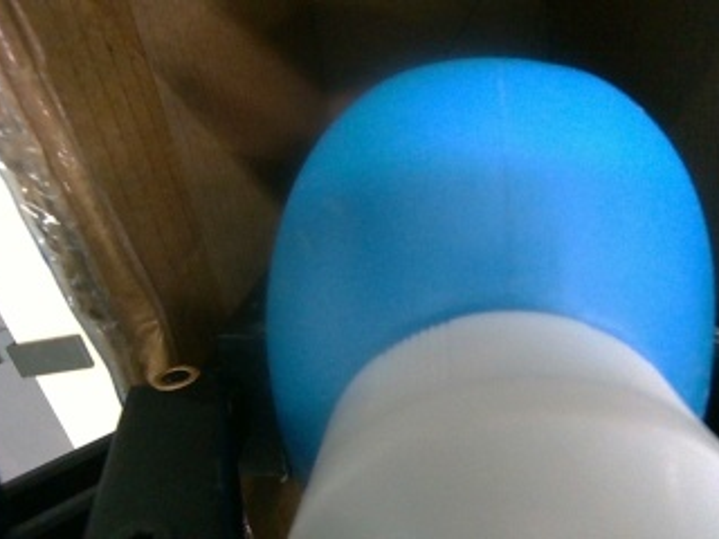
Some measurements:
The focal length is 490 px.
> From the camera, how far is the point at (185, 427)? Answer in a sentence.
Relative to the camera, the point at (185, 427) sits at a depth of 7.7 centimetres.
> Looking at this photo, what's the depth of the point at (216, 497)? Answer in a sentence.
The range from the camera to the point at (216, 497) is 6.5 centimetres.
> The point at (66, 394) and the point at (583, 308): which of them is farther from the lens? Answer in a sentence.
Measured from the camera, the farther of the point at (66, 394) and the point at (583, 308) is the point at (66, 394).
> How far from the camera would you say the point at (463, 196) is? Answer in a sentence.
From where the picture was taken, the point at (463, 196) is about 7.1 centimetres away.
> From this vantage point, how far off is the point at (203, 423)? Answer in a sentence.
The distance from the camera to the point at (203, 423) is 7.8 centimetres.
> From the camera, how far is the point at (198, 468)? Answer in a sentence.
Judging by eye, the point at (198, 468) is 7.0 centimetres from the camera.
